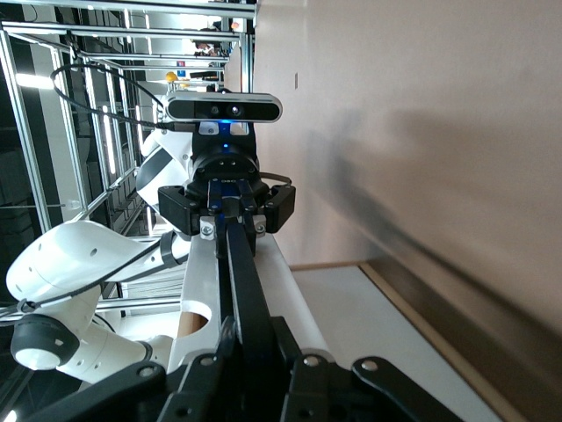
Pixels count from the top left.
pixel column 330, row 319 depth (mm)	284
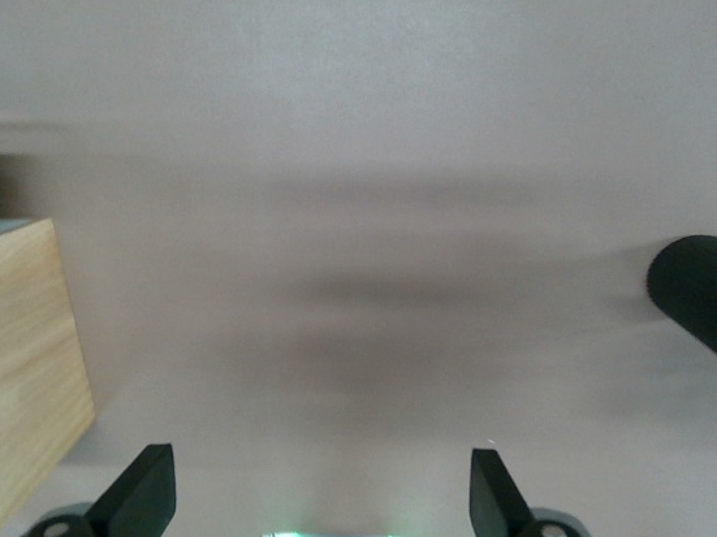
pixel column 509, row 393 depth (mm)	565
